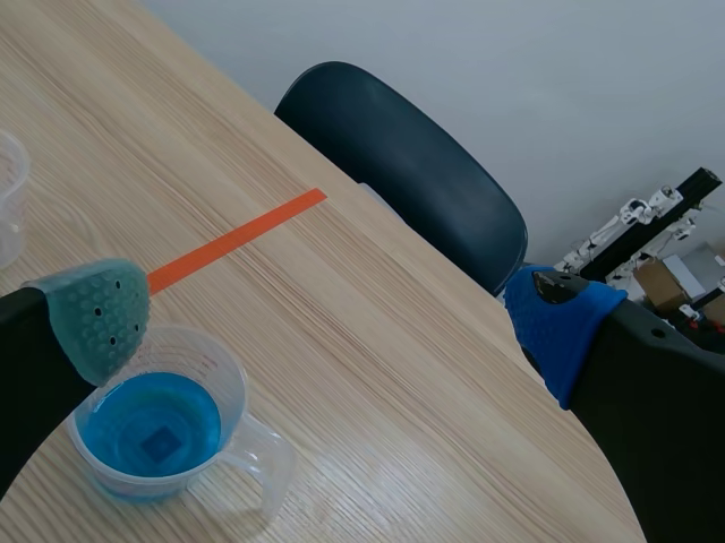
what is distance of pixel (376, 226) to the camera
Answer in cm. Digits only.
57.0
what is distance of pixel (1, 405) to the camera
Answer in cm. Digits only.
7.2
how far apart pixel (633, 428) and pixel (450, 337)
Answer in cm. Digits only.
43.1
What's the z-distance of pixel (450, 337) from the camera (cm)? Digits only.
50.4
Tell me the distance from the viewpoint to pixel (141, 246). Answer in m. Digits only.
0.402
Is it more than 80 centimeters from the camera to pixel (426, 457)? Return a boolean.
False
